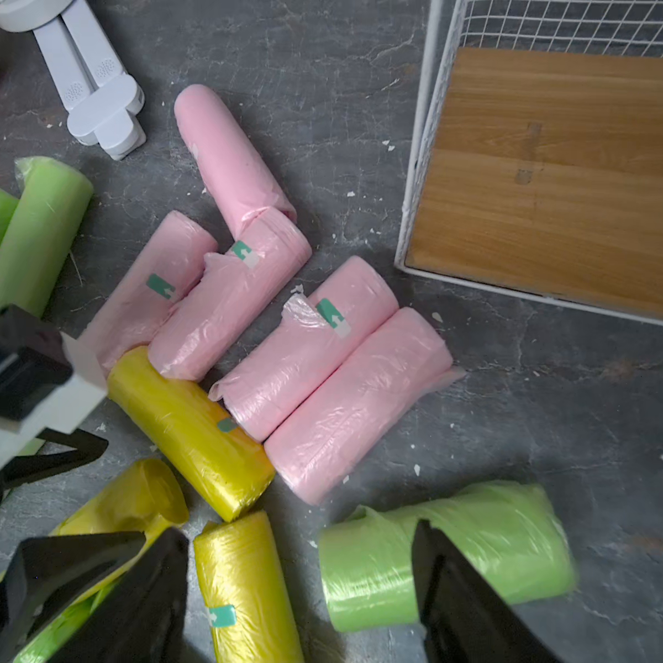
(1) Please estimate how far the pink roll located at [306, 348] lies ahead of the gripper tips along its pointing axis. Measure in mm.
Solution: roughly 150 mm
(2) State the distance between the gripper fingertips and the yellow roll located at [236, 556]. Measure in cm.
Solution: roughly 15.7 cm
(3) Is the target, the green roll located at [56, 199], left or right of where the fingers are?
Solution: left
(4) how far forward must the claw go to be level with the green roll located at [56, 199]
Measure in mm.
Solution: roughly 274 mm
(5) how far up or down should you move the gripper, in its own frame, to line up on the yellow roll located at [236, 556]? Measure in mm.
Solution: down 126 mm
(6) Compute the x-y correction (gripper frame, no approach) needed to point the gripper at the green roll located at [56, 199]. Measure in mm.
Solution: left 222 mm / up 40 mm
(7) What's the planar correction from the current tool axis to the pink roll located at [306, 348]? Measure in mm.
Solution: left 2 mm / down 29 mm
